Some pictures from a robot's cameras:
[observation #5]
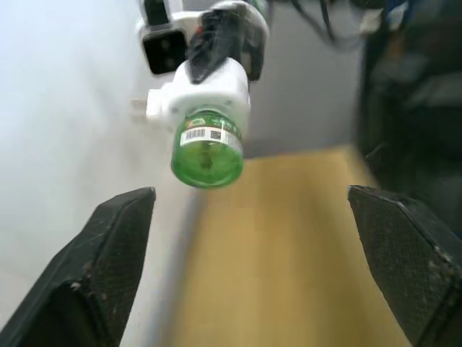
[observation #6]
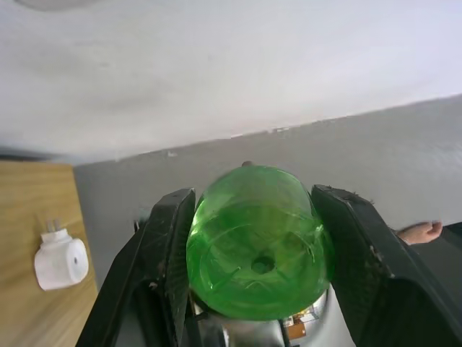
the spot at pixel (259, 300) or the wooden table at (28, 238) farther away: wooden table at (28, 238)
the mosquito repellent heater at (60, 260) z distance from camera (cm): 35
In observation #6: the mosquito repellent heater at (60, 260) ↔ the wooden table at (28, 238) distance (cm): 5
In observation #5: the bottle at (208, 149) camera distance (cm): 14
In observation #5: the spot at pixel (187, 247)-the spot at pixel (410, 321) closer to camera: spot at pixel (410, 321)
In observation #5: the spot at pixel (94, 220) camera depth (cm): 7
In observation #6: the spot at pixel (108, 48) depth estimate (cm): 19
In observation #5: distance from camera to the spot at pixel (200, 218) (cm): 51
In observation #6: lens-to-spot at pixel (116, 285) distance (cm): 6
